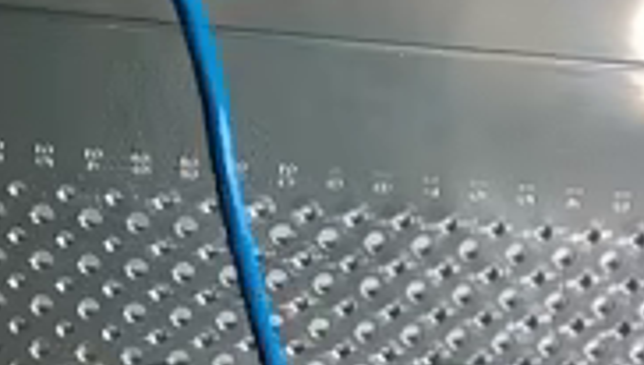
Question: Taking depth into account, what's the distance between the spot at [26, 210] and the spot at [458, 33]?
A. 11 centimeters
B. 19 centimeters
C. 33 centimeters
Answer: B.

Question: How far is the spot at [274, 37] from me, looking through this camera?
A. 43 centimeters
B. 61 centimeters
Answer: A.

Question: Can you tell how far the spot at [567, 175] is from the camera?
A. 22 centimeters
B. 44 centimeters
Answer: B.

